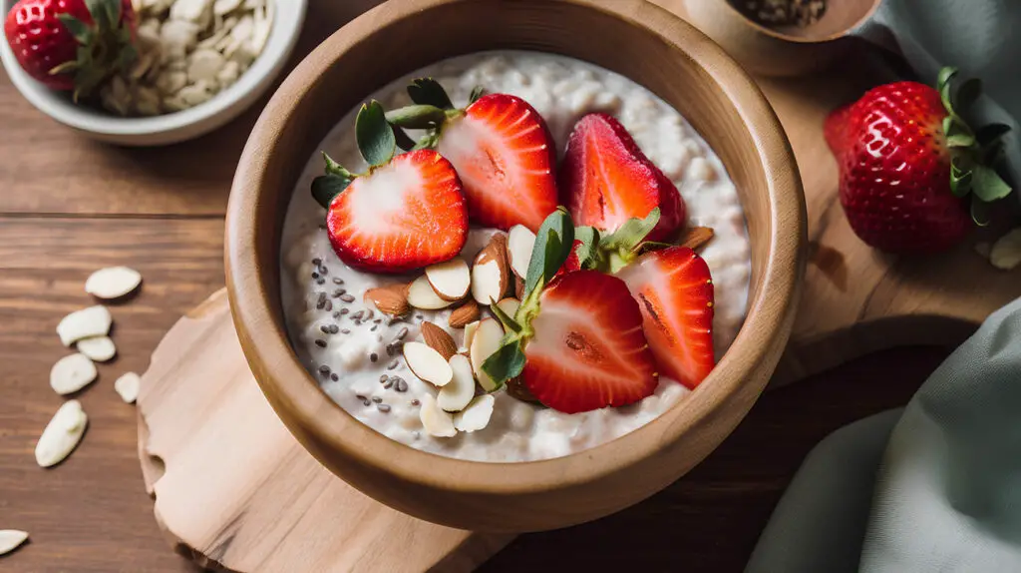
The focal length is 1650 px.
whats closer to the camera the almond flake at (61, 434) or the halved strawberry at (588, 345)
It looks like the halved strawberry is nearer.
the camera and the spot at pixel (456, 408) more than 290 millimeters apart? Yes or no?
Yes
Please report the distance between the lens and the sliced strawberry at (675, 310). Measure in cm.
The sliced strawberry at (675, 310) sits about 38.5 centimeters away.
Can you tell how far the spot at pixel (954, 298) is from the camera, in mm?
Its depth is about 435 millimeters.
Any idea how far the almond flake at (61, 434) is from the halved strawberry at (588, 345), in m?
That's roughly 0.157 meters.
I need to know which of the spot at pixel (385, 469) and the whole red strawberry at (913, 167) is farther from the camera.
The farther one is the whole red strawberry at (913, 167).
